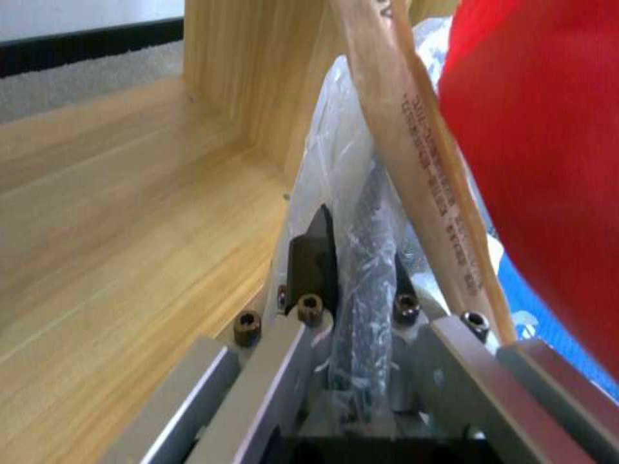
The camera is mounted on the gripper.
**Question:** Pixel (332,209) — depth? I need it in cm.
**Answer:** The distance between the lens and pixel (332,209) is 13.2 centimetres.

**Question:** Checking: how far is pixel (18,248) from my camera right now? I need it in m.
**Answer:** In camera coordinates, pixel (18,248) has a depth of 0.362 metres.

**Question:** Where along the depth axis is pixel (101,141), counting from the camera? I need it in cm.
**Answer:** Pixel (101,141) lies at roughly 49.3 centimetres from the camera.

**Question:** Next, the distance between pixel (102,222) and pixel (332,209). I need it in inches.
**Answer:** From pixel (102,222) to pixel (332,209) it is 15.7 inches.

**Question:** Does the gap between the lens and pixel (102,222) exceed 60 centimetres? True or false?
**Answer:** false

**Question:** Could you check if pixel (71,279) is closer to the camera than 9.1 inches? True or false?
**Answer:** false

